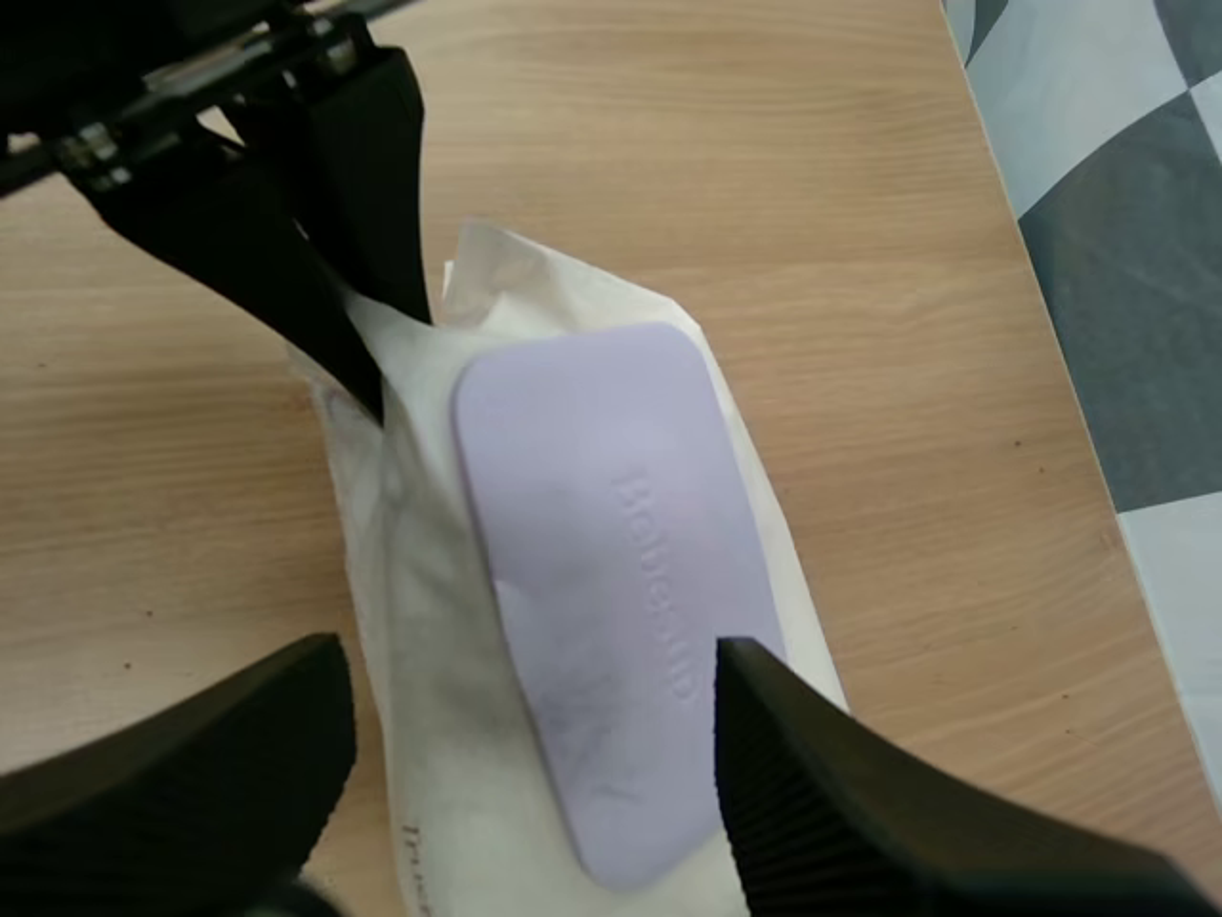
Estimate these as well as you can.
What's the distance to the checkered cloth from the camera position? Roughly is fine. The checkered cloth is at a depth of 326 mm.
